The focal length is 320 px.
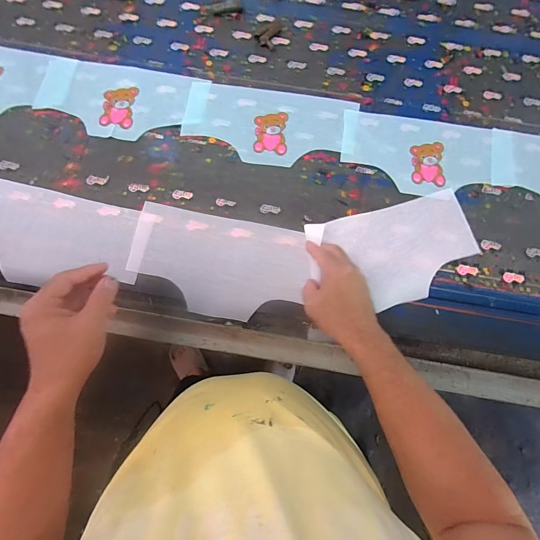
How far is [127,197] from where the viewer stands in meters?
0.56

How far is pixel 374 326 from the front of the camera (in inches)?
15.83

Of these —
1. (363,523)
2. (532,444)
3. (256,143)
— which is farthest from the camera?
(532,444)

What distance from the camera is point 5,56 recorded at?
62.8 cm

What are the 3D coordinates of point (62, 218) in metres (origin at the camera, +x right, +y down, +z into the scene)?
(-0.348, -0.087, 0.547)

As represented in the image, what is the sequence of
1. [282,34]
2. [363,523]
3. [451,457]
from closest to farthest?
1. [363,523]
2. [451,457]
3. [282,34]

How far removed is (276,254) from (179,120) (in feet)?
1.02

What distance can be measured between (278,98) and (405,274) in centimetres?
39.8

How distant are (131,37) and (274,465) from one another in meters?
0.78

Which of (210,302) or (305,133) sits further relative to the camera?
(305,133)

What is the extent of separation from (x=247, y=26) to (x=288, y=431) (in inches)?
28.79

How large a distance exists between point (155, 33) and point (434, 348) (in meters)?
0.79

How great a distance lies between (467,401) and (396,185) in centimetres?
140.2

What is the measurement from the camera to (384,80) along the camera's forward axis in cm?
61.7

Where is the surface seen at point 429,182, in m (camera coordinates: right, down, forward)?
(0.284, -0.156, 0.567)

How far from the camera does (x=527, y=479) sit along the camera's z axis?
4.631 feet

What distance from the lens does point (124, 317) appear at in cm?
51.7

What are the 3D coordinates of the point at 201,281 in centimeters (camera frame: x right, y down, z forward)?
(-11.2, 1.9, 53.2)

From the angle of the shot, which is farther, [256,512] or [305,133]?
[305,133]

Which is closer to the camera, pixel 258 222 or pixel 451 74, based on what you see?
pixel 258 222

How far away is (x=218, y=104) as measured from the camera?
0.60 m

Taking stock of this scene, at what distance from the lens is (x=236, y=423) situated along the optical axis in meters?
0.35

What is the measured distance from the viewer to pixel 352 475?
0.991ft
